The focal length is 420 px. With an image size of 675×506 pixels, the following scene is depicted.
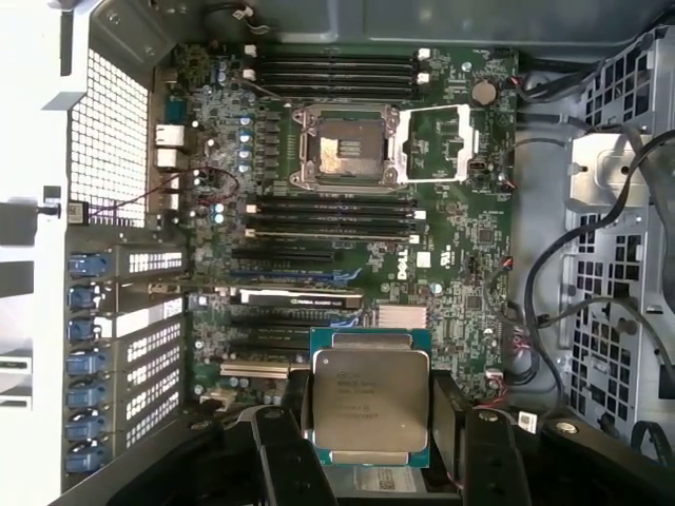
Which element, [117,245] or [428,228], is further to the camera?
[428,228]

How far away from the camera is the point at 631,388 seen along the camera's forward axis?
29.1 centimetres

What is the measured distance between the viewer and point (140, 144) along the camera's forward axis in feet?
1.064

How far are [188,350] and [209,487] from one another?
0.297 metres

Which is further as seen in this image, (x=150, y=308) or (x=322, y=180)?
(x=322, y=180)

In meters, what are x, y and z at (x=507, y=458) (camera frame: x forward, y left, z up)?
(0.089, -0.036, -0.043)

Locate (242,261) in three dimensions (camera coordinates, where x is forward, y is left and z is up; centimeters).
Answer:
(37.2, 8.6, -0.3)

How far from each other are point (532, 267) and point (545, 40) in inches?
7.64

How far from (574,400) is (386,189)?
9.77 inches

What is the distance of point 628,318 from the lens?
0.978ft

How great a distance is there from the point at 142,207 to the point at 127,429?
0.166m

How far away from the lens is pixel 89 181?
26.2cm

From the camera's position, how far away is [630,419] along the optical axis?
0.290m

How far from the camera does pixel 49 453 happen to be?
0.231 m

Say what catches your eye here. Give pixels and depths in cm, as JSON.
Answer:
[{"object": "square socket", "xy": [347, 146], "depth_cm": 36.4}, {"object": "cpu", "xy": [369, 396], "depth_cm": 15.5}]

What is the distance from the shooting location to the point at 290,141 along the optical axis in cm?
36.7

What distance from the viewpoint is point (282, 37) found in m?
0.359

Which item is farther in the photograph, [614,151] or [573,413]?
[573,413]
